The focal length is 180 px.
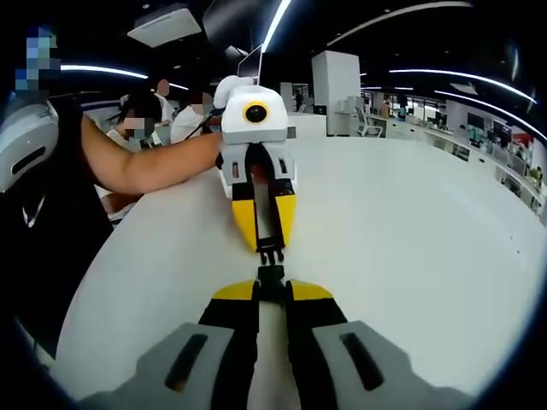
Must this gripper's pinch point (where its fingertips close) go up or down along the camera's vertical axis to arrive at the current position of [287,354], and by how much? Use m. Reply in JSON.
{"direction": "down", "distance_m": 0.038}

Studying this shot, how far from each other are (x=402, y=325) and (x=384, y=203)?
173mm

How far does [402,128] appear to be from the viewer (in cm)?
200.2

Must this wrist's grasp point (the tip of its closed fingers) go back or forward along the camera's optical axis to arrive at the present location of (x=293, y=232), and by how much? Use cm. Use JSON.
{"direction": "forward", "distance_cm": 5.8}

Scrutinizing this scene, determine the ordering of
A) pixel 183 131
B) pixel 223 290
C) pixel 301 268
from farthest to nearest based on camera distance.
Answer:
1. pixel 183 131
2. pixel 301 268
3. pixel 223 290

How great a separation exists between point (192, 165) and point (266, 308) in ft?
0.917

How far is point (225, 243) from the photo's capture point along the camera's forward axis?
0.588 ft

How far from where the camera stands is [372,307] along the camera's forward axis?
100 millimetres

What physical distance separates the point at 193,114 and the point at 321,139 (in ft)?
4.315

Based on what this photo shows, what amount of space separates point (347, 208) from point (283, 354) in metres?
0.181

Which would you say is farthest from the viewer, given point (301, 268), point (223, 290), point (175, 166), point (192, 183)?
point (192, 183)

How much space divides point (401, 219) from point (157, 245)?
298 millimetres

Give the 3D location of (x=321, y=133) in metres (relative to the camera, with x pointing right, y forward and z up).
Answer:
(0.589, 1.997, 0.842)

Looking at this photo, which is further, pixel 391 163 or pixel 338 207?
pixel 391 163

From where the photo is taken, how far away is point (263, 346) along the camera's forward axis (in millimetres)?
87

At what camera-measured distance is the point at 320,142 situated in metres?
0.564

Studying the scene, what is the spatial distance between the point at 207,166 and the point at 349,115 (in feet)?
14.189

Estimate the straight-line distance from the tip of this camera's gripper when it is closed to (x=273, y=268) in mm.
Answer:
14

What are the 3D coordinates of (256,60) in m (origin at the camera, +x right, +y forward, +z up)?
(-0.068, 0.591, 0.617)

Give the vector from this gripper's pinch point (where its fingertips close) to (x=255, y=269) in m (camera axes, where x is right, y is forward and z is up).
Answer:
(-0.026, 0.019, -0.001)

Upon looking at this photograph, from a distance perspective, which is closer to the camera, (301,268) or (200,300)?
(200,300)

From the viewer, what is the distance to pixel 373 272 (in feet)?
0.418

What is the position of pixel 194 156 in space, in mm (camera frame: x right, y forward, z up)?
(-142, 297, 85)

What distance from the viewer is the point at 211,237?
0.187 m

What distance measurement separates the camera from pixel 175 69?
3.530m

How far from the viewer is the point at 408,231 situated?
163mm

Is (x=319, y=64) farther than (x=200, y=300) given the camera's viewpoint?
Yes
